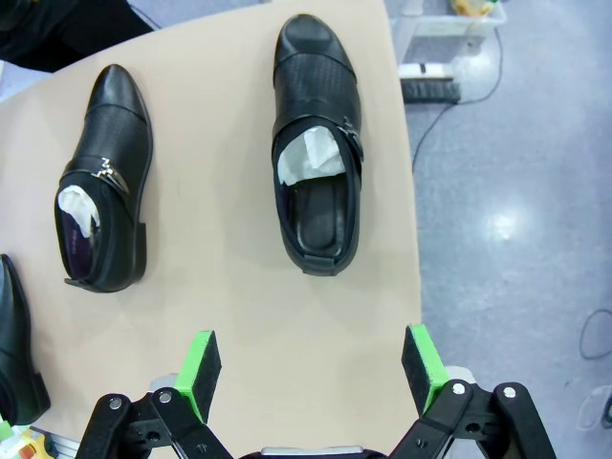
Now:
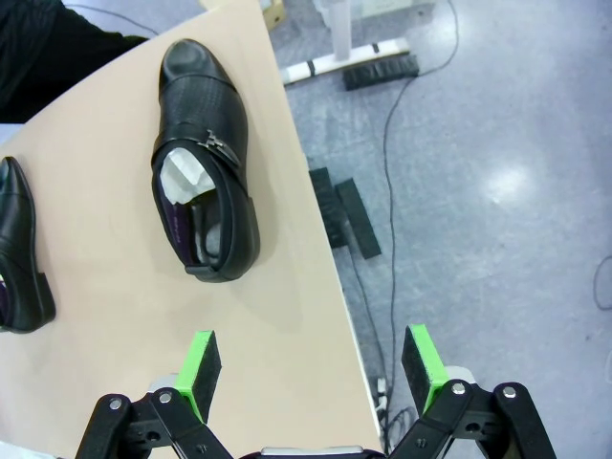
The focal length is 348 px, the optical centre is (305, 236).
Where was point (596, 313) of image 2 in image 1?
[578, 360]
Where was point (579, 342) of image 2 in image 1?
[559, 386]
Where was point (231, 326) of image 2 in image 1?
[300, 321]
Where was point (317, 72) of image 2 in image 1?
hidden
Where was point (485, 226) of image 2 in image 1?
[493, 260]
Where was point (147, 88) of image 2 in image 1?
[250, 53]
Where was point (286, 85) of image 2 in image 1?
hidden
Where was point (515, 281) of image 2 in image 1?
[511, 318]
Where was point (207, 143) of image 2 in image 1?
[346, 129]
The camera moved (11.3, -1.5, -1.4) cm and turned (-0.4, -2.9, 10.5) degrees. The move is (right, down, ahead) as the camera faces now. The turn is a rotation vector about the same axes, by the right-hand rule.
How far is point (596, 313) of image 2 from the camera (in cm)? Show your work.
In image 1: (578, 360)
Lens distortion: too large to triangulate
Depth by eye ≈ 110.3 cm
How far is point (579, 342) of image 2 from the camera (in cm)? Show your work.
In image 1: (559, 386)
Lens distortion: too large to triangulate
Depth by eye ≈ 112.2 cm
